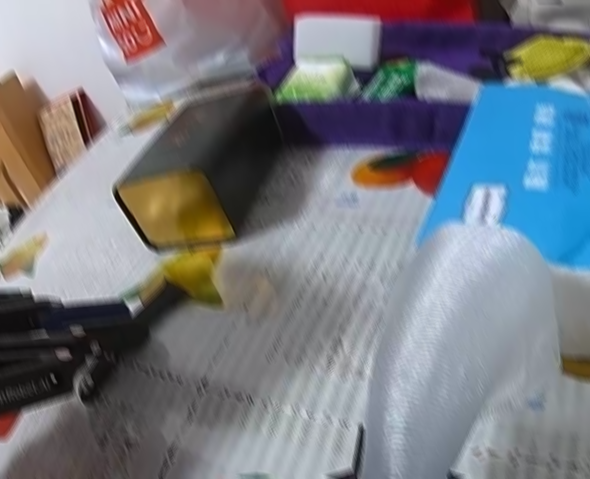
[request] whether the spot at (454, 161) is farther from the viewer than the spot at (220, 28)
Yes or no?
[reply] No
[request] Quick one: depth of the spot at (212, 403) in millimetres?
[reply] 209 millimeters
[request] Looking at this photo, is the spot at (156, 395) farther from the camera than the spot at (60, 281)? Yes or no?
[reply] No
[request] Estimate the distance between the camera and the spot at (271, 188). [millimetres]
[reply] 335 millimeters
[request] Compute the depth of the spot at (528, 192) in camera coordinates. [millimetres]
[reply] 164 millimeters
